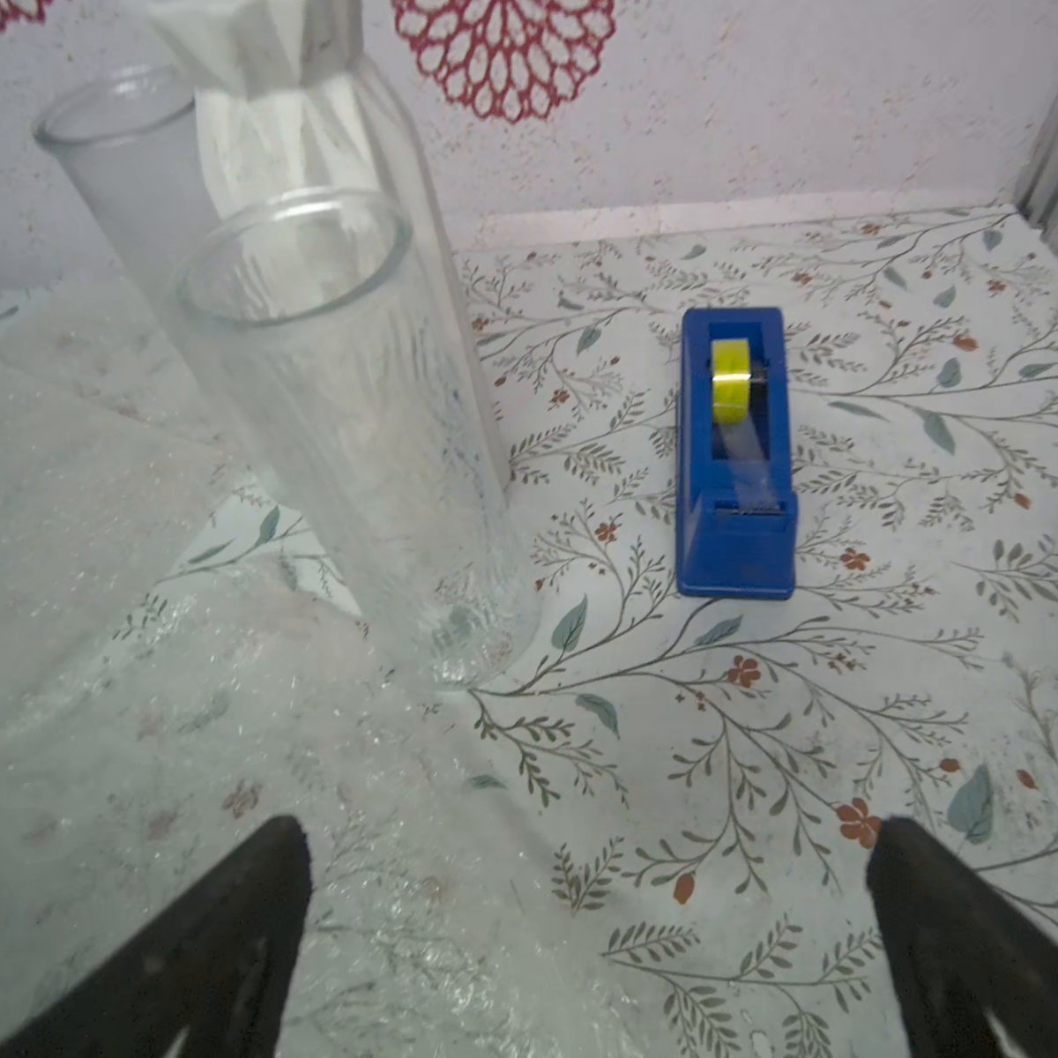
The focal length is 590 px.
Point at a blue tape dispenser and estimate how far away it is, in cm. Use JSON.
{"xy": [737, 509], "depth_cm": 26.9}
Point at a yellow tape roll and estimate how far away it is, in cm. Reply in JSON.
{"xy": [732, 350], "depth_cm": 30.7}
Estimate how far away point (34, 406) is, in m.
0.449
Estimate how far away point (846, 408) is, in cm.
38.9
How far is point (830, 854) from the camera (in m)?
0.247
